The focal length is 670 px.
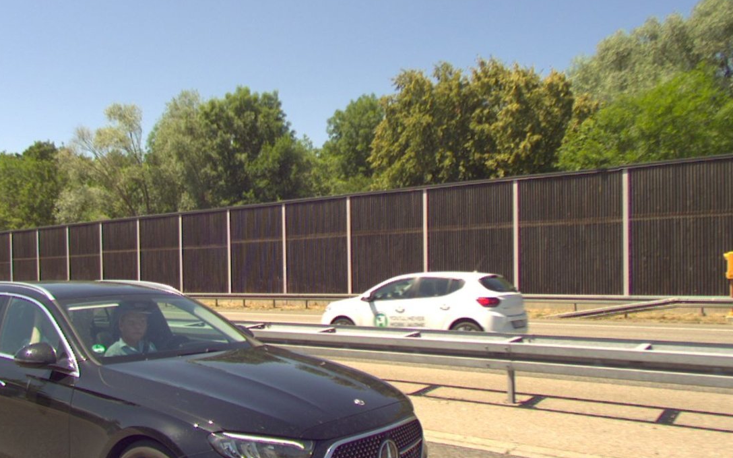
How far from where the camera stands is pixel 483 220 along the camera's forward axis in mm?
29326

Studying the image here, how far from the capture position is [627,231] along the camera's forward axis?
26547mm

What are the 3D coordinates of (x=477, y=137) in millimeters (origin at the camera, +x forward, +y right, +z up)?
(33064, 4999, 4101)

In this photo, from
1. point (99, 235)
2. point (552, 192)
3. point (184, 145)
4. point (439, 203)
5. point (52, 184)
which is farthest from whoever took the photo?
point (52, 184)

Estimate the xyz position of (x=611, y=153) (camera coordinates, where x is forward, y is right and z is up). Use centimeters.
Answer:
(2725, 892, 266)

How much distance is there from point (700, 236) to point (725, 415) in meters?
19.9

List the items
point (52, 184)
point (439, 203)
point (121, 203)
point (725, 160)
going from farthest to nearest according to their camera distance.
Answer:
point (52, 184) → point (121, 203) → point (439, 203) → point (725, 160)

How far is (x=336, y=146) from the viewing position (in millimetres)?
65572

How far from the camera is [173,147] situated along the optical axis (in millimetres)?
52670

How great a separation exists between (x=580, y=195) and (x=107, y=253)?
29614mm

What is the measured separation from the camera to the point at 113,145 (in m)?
53.4

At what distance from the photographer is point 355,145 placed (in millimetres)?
62362

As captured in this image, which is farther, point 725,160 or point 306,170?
point 306,170

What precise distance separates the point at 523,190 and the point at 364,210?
7366 millimetres

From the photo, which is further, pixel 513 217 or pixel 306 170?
pixel 306 170

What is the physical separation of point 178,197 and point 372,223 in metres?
34.0

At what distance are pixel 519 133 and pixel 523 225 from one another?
15.0 ft

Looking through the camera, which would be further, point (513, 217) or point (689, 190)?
point (513, 217)

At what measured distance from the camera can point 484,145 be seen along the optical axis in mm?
31745

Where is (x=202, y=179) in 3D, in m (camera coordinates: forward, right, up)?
(53.91, -13.47, 4.01)

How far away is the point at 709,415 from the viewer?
23.5ft

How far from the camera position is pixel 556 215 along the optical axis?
27.9m

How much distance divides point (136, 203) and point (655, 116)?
51.0m
